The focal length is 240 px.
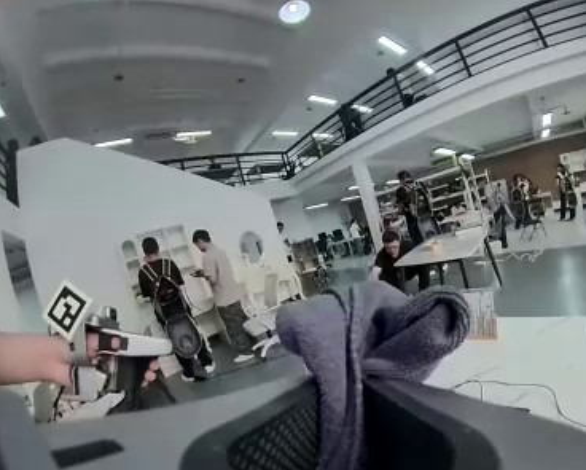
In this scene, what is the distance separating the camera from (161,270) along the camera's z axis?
2.517 metres

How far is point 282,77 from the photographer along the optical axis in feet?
21.815

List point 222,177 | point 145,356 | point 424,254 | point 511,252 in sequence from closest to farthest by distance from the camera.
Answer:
point 145,356
point 424,254
point 511,252
point 222,177

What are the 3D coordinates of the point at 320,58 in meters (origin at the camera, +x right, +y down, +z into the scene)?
(0.546, -4.889, 5.933)

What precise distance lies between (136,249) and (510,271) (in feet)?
16.723

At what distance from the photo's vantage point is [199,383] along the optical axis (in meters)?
2.417

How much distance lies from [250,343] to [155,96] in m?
7.045

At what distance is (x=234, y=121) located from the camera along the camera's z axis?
27.784 ft

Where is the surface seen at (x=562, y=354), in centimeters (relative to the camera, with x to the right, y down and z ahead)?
(58.7, 26.0, 28.0)

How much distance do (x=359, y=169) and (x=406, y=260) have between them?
3.626 m

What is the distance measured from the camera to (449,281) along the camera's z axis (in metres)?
2.753

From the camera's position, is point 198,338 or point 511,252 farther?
point 511,252

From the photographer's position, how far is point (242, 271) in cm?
417.6

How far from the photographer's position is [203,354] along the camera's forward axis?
8.937 feet

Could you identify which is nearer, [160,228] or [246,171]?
[160,228]

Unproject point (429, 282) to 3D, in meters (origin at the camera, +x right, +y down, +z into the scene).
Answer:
(1.580, 0.549, 2.464)

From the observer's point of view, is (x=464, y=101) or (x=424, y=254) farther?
(x=464, y=101)

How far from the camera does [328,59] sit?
19.615 ft

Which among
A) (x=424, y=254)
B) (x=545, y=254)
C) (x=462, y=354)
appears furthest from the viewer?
(x=545, y=254)

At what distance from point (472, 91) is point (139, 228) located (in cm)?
529.1

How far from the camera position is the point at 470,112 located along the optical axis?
2949mm

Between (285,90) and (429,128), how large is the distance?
17.266 feet

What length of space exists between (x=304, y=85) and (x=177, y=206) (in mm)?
5555
